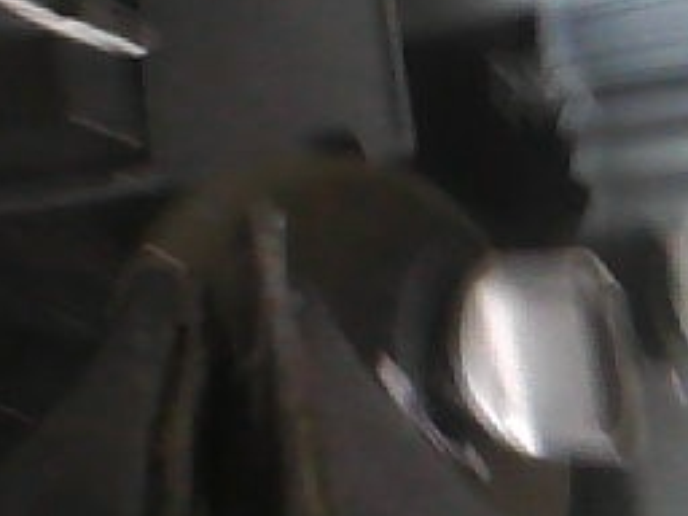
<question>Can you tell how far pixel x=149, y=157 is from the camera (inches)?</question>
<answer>Around 11.0 in.</answer>
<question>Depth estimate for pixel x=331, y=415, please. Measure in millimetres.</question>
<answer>93 mm or so.</answer>
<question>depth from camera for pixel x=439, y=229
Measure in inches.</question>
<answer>About 13.5 in from the camera.</answer>
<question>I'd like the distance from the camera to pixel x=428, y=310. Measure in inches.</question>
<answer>Close to 13.2 in.</answer>
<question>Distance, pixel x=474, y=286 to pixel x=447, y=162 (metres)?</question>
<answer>It comes to 0.040 m.</answer>
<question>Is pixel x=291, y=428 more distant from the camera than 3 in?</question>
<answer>yep</answer>
